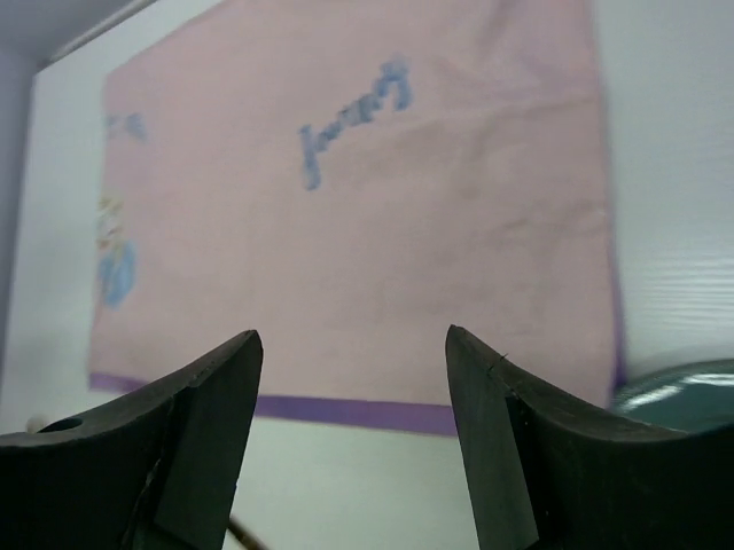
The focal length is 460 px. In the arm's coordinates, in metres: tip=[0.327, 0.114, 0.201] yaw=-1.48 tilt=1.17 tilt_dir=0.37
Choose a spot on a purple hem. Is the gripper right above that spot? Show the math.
Purple hem: pixel (406, 417)
Going straight down, the gripper lands at: (509, 354)
Offset right in the picture ≈ -0.076 m
Offset up in the picture ≈ -0.041 m
Picture right, in the arm's axes = (cos(yaw), sin(yaw)) = (cos(-1.48), sin(-1.48)) = (0.091, -0.996)
Picture up, in the arm's axes = (-sin(yaw), cos(yaw)) = (0.996, 0.091)
Move = offset right · picture right + offset up · picture up = -0.076 · (0.091, -0.996) + (-0.041) · (0.996, 0.091) = (-0.048, 0.072) m
Target = tip + move = (0.327, 0.114) + (-0.048, 0.072) = (0.279, 0.186) m
Distance to move = √((-0.048)² + 0.072²) = 0.087 m
Lined up (within 0.02 m)? 0.087 ≥ 0.02, so no
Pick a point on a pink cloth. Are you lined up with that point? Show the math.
Pink cloth: pixel (345, 180)
Going straight down, the gripper lands at: (509, 354)
Offset right in the picture ≈ -0.118 m
Offset up in the picture ≈ 0.142 m
Picture right, in the arm's axes = (cos(yaw), sin(yaw)) = (cos(-1.48), sin(-1.48)) = (0.091, -0.996)
Picture up, in the arm's axes = (-sin(yaw), cos(yaw)) = (0.996, 0.091)
Move = offset right · picture right + offset up · picture up = -0.118 · (0.091, -0.996) + 0.142 · (0.996, 0.091) = (0.131, 0.130) m
Target = tip + move = (0.327, 0.114) + (0.131, 0.130) = (0.458, 0.244) m
Distance to move = √(0.131² + 0.130²) = 0.185 m
Lined up (within 0.02 m)? 0.185 ≥ 0.02, so no
